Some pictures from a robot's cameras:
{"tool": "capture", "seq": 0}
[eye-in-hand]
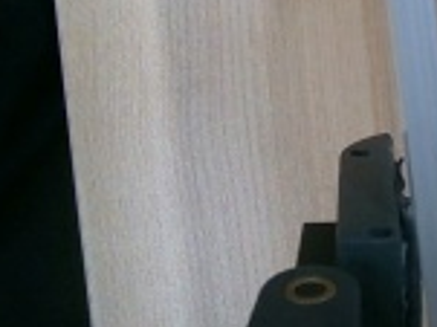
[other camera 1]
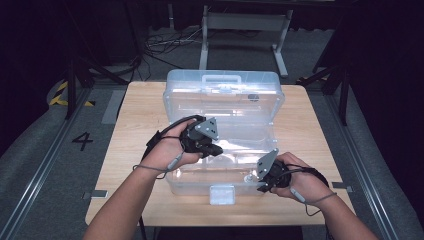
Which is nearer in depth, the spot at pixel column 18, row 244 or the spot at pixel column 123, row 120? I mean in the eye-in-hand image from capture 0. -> The spot at pixel column 123, row 120
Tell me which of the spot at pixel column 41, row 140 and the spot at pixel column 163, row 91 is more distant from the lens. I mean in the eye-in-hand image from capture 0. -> The spot at pixel column 41, row 140
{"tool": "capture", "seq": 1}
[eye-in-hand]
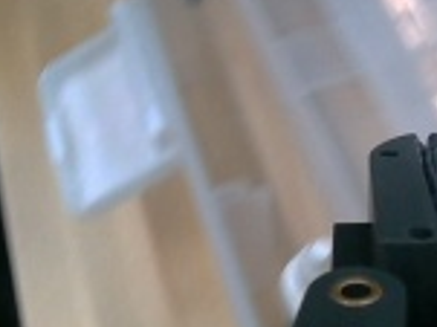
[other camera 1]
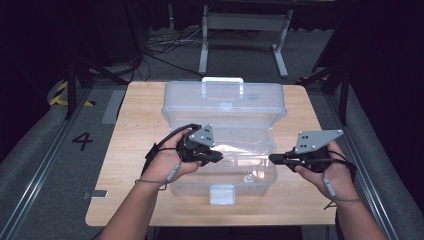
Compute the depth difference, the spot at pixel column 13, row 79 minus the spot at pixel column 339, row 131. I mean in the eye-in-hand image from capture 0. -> About 0.079 m
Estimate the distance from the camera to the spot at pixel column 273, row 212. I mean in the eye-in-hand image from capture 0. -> About 0.171 m
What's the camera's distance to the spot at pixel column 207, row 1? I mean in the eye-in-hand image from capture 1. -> About 0.373 m
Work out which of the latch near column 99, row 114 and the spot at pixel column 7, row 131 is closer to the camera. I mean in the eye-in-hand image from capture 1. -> The latch near column 99, row 114
